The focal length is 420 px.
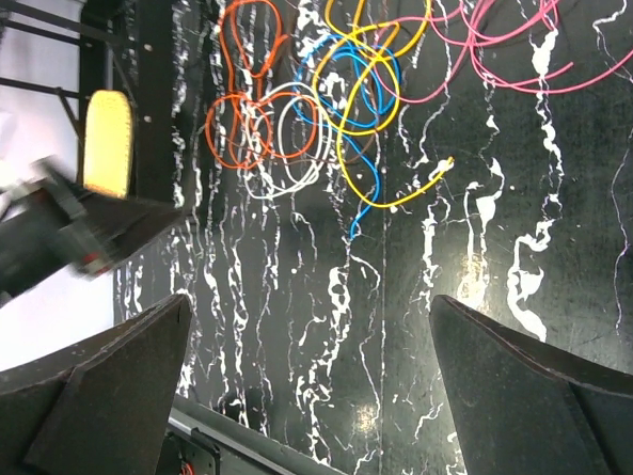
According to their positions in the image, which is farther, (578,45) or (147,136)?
(147,136)

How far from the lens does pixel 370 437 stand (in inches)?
14.97

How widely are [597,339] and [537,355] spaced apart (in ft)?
0.733

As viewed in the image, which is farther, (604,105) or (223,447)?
(223,447)

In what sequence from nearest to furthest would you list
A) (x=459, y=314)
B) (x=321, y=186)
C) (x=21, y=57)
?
(x=459, y=314) → (x=321, y=186) → (x=21, y=57)

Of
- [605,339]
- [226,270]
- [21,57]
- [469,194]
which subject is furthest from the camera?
[21,57]

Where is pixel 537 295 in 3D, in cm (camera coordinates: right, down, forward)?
(15.3, 4.0, 28.7)

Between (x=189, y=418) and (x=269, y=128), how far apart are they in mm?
431

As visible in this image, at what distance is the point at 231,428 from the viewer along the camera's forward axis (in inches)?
20.91

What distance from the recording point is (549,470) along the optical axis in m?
0.074

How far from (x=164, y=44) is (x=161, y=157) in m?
0.156

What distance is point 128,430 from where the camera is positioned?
98mm

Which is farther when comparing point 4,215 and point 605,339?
point 4,215

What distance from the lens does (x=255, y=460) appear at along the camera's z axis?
1.624ft

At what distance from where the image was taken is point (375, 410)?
37.7cm

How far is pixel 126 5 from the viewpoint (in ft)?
2.357

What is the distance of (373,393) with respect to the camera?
37.9 cm

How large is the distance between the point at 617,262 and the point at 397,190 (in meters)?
0.166

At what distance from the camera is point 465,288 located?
32.1 cm

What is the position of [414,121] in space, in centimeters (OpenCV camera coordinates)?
(8.2, -9.7, 35.1)

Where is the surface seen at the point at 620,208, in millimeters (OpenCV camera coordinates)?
(187, -18, 256)

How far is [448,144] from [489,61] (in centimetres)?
6.5

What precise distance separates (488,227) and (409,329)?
10.7cm
